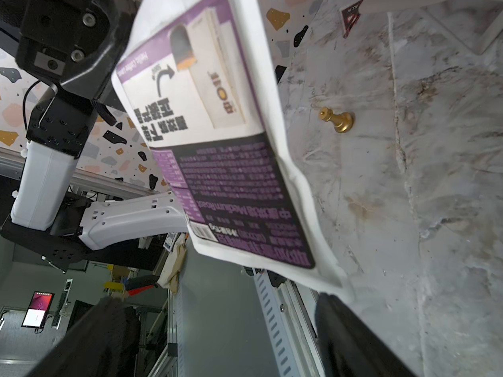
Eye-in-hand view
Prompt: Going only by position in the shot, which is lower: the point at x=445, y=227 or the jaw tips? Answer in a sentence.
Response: In the shot, the jaw tips appear lower than the point at x=445, y=227.

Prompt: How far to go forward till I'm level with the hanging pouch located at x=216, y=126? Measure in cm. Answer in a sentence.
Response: The axial distance from the jaws to the hanging pouch located at x=216, y=126 is 4.0cm.

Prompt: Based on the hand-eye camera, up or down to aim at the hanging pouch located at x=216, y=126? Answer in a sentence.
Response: For the jaws to point directly at the hanging pouch located at x=216, y=126, the camera frame direction is up.

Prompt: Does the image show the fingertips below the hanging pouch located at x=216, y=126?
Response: Yes.

